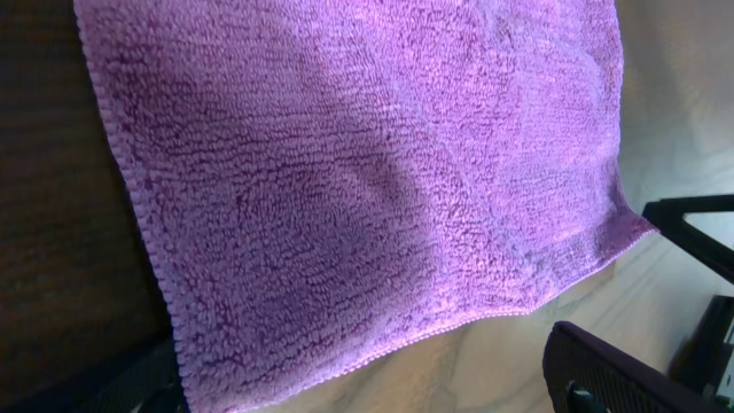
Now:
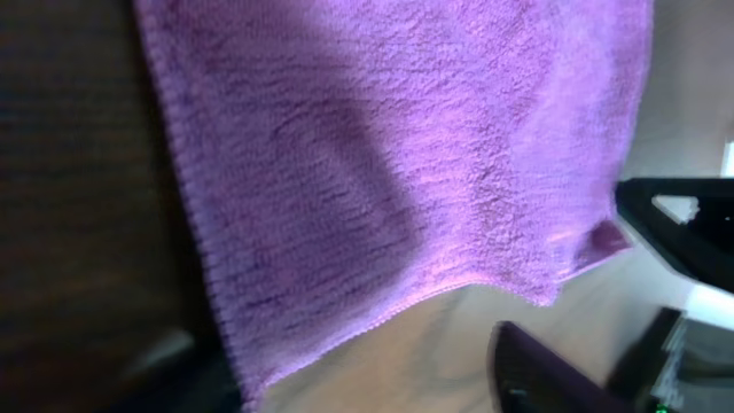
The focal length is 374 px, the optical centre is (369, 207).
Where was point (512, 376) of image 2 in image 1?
on the gripper
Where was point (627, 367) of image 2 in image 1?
[689, 363]
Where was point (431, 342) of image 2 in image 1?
[445, 373]
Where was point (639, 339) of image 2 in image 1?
[696, 330]
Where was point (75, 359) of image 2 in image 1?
out of view
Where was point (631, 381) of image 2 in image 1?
[695, 379]
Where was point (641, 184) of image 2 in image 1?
moved
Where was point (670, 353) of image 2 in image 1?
out of view
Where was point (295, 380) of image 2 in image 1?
out of view
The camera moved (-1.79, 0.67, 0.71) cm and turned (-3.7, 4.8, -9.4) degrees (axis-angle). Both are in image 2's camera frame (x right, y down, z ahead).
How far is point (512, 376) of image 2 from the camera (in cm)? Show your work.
Match in image 1: it moves with the camera, so can't triangulate
Depth by eye ≈ 8.3 cm
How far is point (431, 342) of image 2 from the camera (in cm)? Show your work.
Match in image 1: (445, 373)
Lens distortion: small
Corrected for the turn = (445, 373) rotated by (3.7, -4.8, 9.4) degrees = (386, 351)
Shift in x = 386 - 431 = -45 px
Pixels from centre = 386 - 369 = 17 px
Depth = (focal length · move right - pixels from centre · move ahead) / shift = (374 · (-1.79) - 17 · 0.71) / (-45) = (-669.46 - 12.07) / (-45) = -681.53 / (-45) = 15.1 cm
